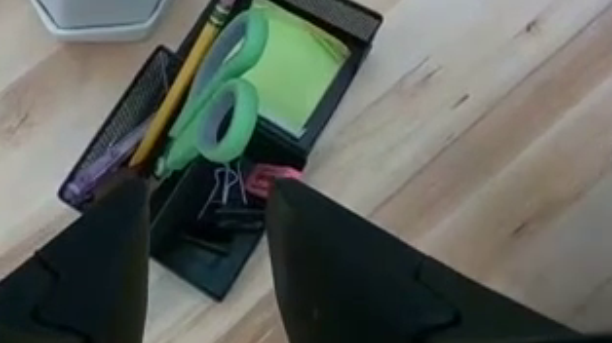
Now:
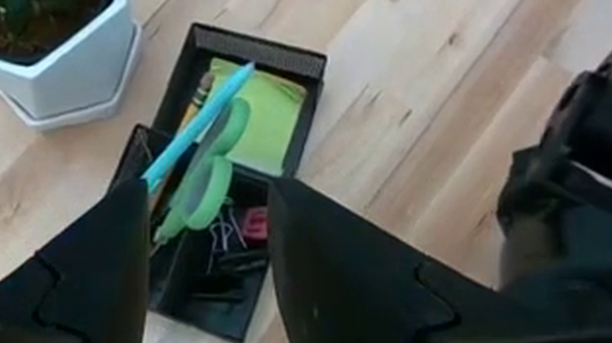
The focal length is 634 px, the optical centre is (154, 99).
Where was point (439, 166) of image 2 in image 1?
[486, 161]
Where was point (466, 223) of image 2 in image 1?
[505, 226]
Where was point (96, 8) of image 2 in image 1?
out of view
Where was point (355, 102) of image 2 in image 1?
[409, 74]
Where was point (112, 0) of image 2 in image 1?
out of view
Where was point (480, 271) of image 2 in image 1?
[506, 281]
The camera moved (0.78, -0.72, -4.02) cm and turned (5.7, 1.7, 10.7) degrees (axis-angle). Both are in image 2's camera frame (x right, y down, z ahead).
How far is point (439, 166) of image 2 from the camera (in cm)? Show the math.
In image 1: (486, 161)
Lens distortion: small
With the camera's turn undone = (486, 161) rotated by (-5.7, -1.7, -10.7) degrees = (477, 163)
Disparity in x = 477 - 439 = 38 px
Pixels from centre = 477 - 154 = 323 px
Depth = (focal length * move right - pixels from centre * move ahead) / disparity = (634 * 0.78 - 323 * (-4.02)) / 38 = (494.52 - (-1298.46)) / 38 = 1792.98 / 38 = 47.2 cm
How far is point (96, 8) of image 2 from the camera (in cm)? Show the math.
In image 1: out of view, so can't triangulate
Depth by eye: about 41.8 cm
